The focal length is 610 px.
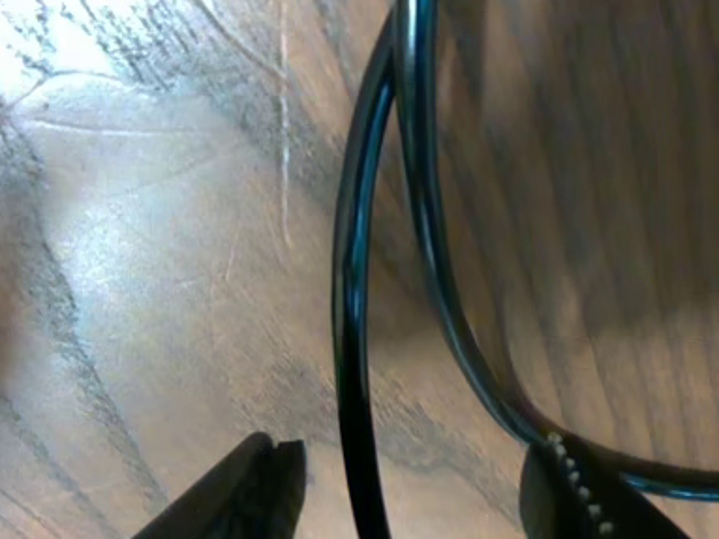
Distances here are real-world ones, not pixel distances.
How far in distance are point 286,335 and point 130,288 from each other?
1.08 inches

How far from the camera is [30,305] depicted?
10.8cm

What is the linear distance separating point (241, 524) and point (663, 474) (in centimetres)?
10.1

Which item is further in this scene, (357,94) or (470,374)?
(470,374)

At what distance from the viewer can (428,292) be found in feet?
0.35

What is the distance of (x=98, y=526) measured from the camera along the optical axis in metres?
0.14

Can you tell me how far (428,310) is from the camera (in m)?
0.11

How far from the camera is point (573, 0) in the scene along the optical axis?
0.08m

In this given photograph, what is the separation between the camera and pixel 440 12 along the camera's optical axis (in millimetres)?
84

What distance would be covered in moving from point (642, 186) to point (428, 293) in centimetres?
4.0

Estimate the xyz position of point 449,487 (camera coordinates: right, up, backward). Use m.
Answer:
(0.020, -0.048, -0.134)

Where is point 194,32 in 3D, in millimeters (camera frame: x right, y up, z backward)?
(-23, 33, -85)

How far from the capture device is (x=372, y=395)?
4.70 inches

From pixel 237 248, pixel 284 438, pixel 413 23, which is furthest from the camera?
pixel 284 438

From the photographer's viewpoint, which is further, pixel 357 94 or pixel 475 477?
pixel 475 477

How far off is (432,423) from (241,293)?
47 mm

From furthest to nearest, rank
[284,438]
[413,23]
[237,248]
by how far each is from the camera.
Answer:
[284,438] > [237,248] > [413,23]

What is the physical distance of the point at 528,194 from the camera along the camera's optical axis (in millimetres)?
98

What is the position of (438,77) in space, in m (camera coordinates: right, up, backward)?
(0.012, 0.028, -0.088)

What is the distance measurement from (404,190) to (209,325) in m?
0.04

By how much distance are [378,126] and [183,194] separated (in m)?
0.03

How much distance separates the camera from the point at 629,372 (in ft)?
0.39

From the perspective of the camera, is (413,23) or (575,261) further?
(575,261)
